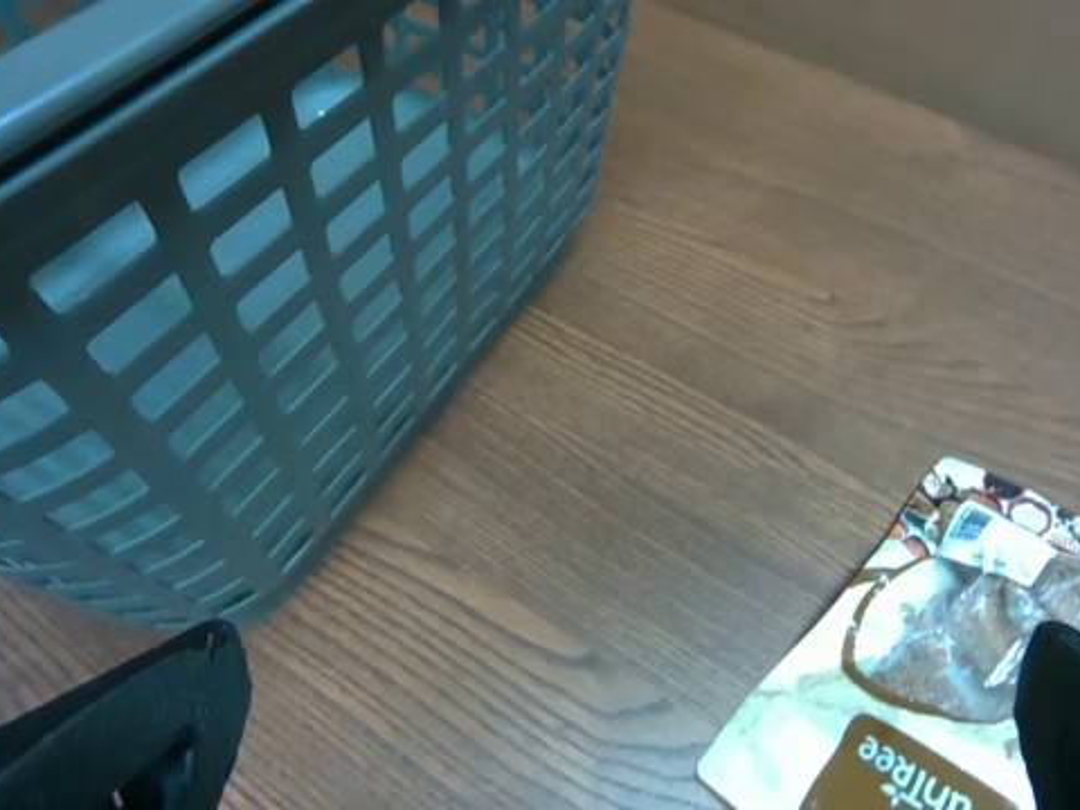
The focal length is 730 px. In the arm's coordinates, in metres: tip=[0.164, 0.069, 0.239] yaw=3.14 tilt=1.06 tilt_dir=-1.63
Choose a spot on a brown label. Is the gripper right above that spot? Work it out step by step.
Brown label: at (885, 772)
Spot straight below the gripper: below the image
Error right in the image ≈ 0.133 m
Error up in the image ≈ 0.018 m
Image right, in the arm's axes = (cos(yaw), sin(yaw)) = (cos(3.14), sin(3.14)) = (-1.000, 0.002)
Image up, in the arm's axes = (-sin(yaw), cos(yaw)) = (-0.002, -1.000)
Move = error right × image right + error up × image up = 0.133 × (-1.000, 0.002) + 0.018 × (-0.002, -1.000) = (-0.133, -0.018) m
Target = tip + move = (0.164, 0.069) + (-0.133, -0.018) = (0.031, 0.051) m
Distance to move = √((-0.133)² + (-0.018)²) = 0.134 m
Lined up (within 0.02 m)? 0.134 ≥ 0.02, so no
